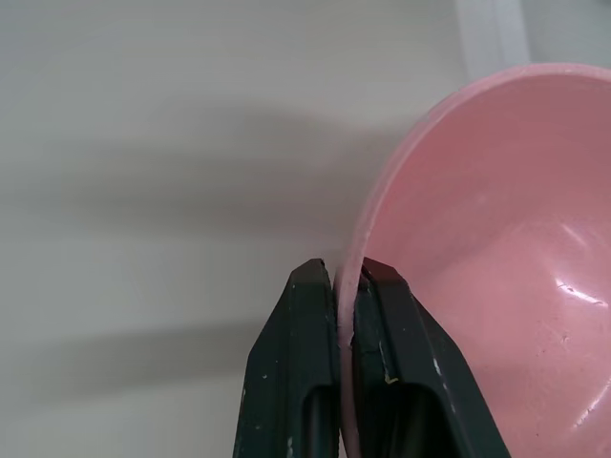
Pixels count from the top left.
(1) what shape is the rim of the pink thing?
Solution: curved, like part of a circle
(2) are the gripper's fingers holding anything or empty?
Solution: closed on the pink bowl's rim
(3) How far off is pixel (543, 219) from the pink bowl at (476, 239)?
Solution: Around 28 millimeters.
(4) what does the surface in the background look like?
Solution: plain, smooth and pale grey
